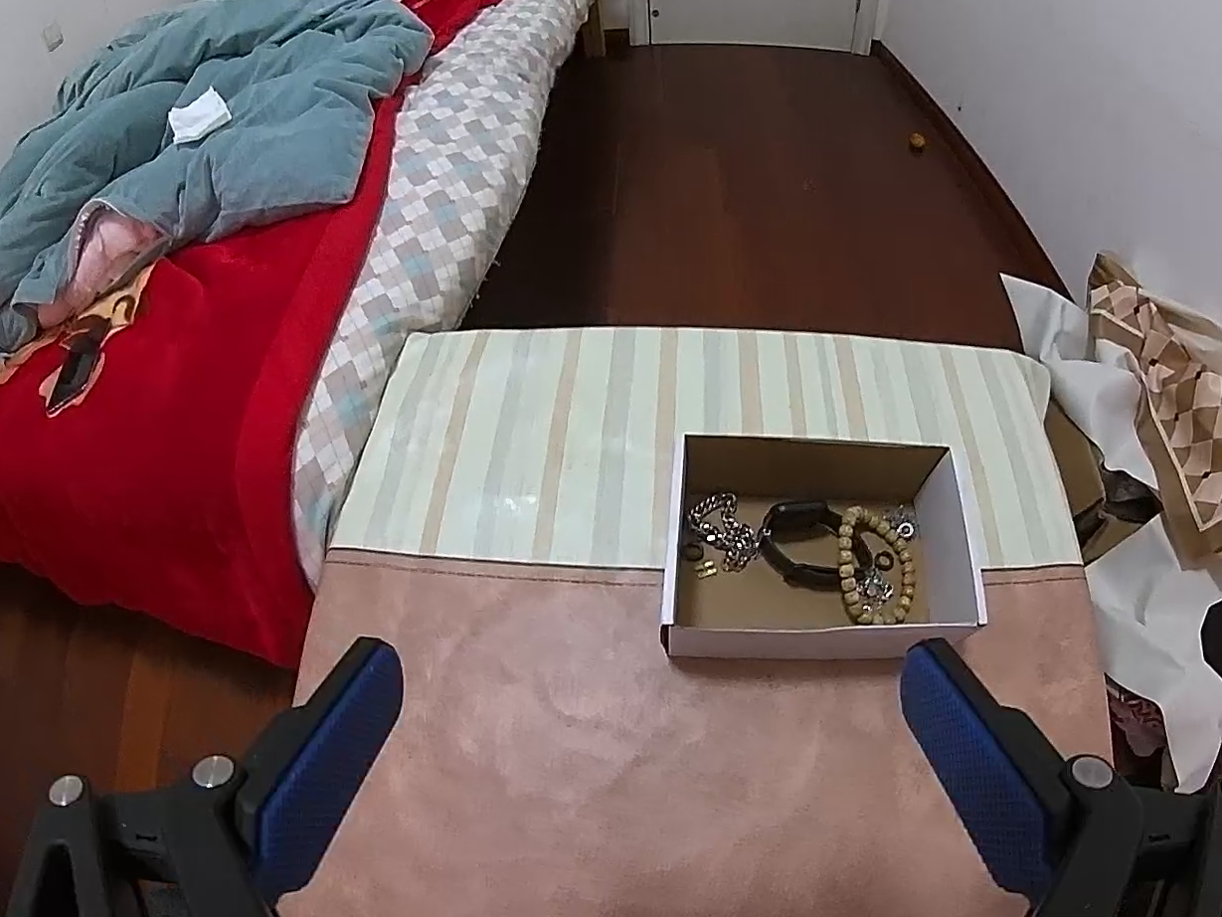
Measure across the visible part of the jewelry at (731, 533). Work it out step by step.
Physical span ≈ 5.3 cm
Edge pixels: (701, 500), (753, 558)
Span in pixels = √((753 - 701)² + (558 - 500)²) = 78 px
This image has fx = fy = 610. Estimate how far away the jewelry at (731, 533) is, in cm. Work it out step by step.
Depth = focal length · physical span / span in pixels = 610 · 5.3 / 78 = 41.4 cm
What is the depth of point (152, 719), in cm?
72.5
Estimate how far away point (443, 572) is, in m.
0.40
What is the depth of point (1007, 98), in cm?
114.1
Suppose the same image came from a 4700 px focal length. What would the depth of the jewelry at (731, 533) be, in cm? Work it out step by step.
Depth = focal length · physical span / span in pixels = 4700 · 5.3 / 78 = 319.4 cm
